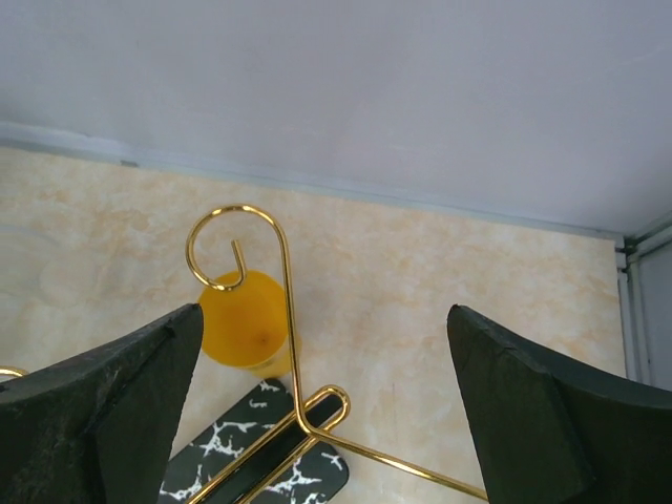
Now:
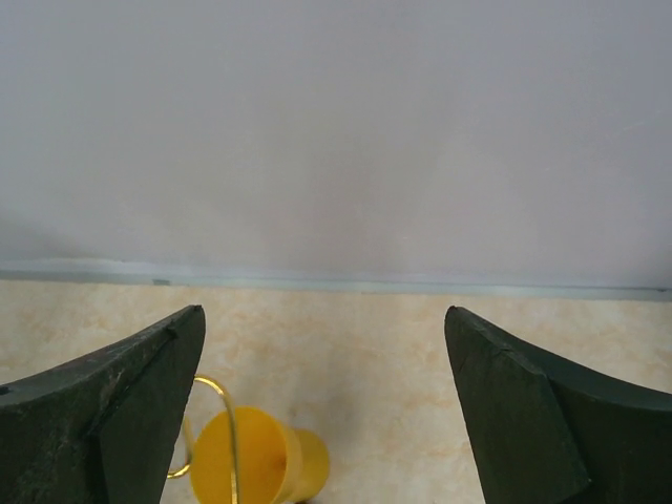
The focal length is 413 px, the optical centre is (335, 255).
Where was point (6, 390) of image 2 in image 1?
on the gripper
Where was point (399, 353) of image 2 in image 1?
[374, 257]
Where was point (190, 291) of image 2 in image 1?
[164, 176]
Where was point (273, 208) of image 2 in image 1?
[279, 93]
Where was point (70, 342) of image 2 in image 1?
[23, 213]
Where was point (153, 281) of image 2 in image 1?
[121, 162]
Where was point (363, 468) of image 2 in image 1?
[333, 353]
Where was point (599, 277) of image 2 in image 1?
[554, 212]
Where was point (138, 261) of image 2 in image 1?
[105, 138]
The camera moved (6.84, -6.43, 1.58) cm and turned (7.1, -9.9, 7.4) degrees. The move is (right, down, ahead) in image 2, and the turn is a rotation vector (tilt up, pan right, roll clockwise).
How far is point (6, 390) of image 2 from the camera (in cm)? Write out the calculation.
In image 1: it moves with the camera, so can't triangulate
Depth by eye ≈ 7.5 cm
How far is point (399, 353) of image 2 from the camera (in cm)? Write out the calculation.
In image 1: (374, 257)
Lens distortion: small
Corrected for the turn = (374, 257) rotated by (-7.1, 9.9, -7.4) degrees = (452, 299)
Parallax in y = 299 − 353 = -54 px
Pixels from centre = 299 − 255 = 44 px
Depth = (focal length × move down − pixels from centre × move ahead) ÷ parallax = (413 × (-6.43) − 44 × 1.58) ÷ (-54) = (-2655.59 − 69.52) ÷ (-54) = -2725.11 ÷ (-54) = 50.5 cm
